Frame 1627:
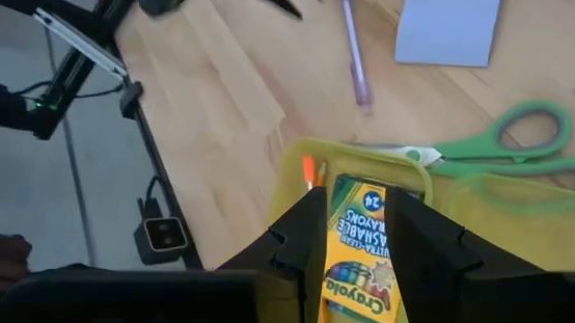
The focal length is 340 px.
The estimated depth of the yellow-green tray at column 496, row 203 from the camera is ten inches.
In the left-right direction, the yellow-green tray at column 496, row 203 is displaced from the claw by four inches to the right.
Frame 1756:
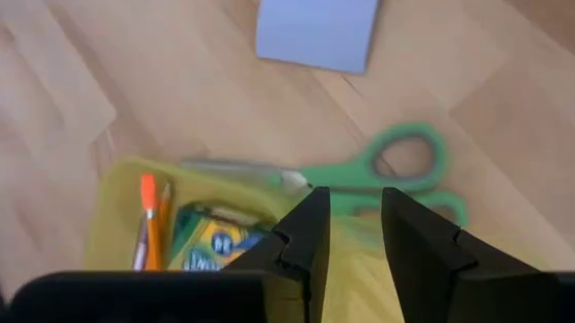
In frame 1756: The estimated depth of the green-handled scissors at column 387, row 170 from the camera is eight inches.
